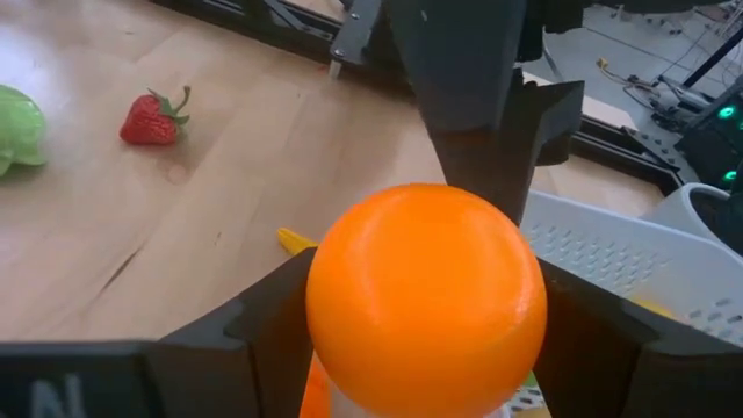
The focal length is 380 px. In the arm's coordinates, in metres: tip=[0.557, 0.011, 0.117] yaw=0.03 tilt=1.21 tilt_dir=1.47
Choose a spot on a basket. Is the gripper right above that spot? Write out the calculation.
Basket: pixel (641, 259)
Going straight down, the gripper lands at: (407, 269)
Error right in the picture ≈ 0.196 m
Error up in the picture ≈ 0.091 m
Picture right, in the arm's axes = (cos(yaw), sin(yaw)) = (cos(0.03), sin(0.03)) = (1.000, 0.030)
Picture up, in the arm's axes = (-sin(yaw), cos(yaw)) = (-0.030, 1.000)
Move = error right × picture right + error up × picture up = 0.196 × (1.000, 0.030) + 0.091 × (-0.030, 1.000) = (0.193, 0.097) m
Goal = tip + move = (0.557, 0.011) + (0.193, 0.097) = (0.750, 0.108) m
Distance to move = √(0.193² + 0.097²) = 0.216 m
Lined up (within 0.02 m)? 0.216 ≥ 0.02, so no
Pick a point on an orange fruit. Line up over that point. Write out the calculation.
Orange fruit: pixel (426, 297)
Going straight down, the gripper lands at: (407, 269)
Error right in the picture ≈ -0.010 m (measured parallel to the ground, though from here the point appears right of the landing spot)
Error up in the picture ≈ -0.030 m
Picture right, in the arm's axes = (cos(yaw), sin(yaw)) = (cos(0.03), sin(0.03)) = (1.000, 0.030)
Picture up, in the arm's axes = (-sin(yaw), cos(yaw)) = (-0.030, 1.000)
Move = error right × picture right + error up × picture up = -0.010 × (1.000, 0.030) + (-0.030) × (-0.030, 1.000) = (-0.009, -0.030) m
Goal = tip + move = (0.557, 0.011) + (-0.009, -0.030) = (0.548, -0.019) m
Distance to move = √((-0.009)² + (-0.030)²) = 0.031 m
Lined up to begin with (within 0.02 m)? 0.031 ≥ 0.02, so no
